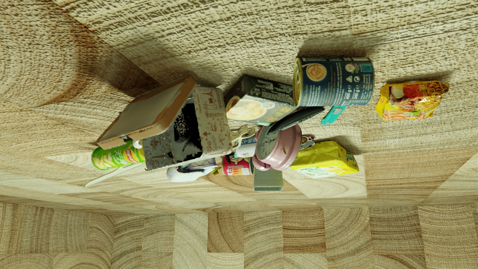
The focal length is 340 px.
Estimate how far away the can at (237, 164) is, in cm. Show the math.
Edges: (221, 164), (253, 164)
Actual size across the line of sight ≈ 9.9 cm
Size in the image = 253 - 221 = 32 px
Depth = focal length · actual size / size in the image = 340 · 9.9 / 32 = 105.2 cm
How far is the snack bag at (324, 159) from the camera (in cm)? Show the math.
Edges: (289, 167), (354, 157)
Actual size across the line of sight ≈ 19.7 cm
Size in the image = √((354 - 289)² + (167 - 157)²) = 66 px
Depth = focal length · actual size / size in the image = 340 · 19.7 / 66 = 101.5 cm
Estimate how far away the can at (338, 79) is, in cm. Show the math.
Edges: (293, 82), (374, 81)
Actual size across the line of sight ≈ 12.6 cm
Size in the image = √((374 - 293)² + (82 - 81)²) = 81 px
Depth = focal length · actual size / size in the image = 340 · 12.6 / 81 = 52.9 cm
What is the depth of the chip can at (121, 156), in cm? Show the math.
Edges: (91, 161), (143, 149)
Actual size across the line of sight ≈ 14.7 cm
Size in the image = √((143 - 91)² + (161 - 149)²) = 53 px
Depth = focal length · actual size / size in the image = 340 · 14.7 / 53 = 94.3 cm
